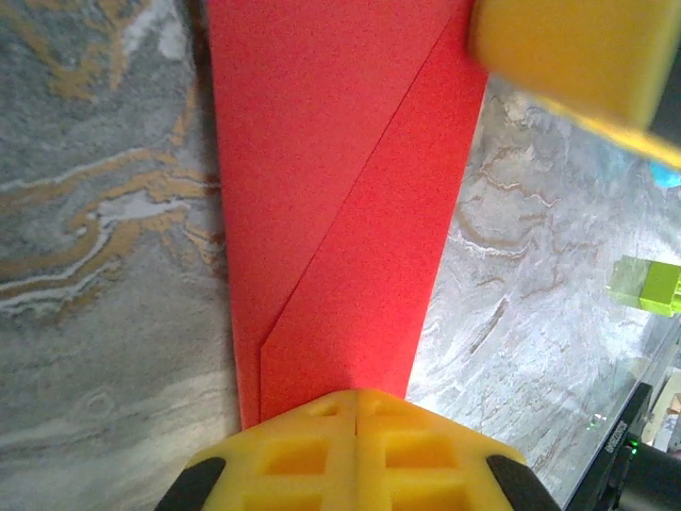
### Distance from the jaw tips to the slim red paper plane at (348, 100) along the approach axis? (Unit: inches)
0.4 in

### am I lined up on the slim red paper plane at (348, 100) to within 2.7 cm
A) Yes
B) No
B)

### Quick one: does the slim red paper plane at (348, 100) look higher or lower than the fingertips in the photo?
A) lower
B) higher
B)

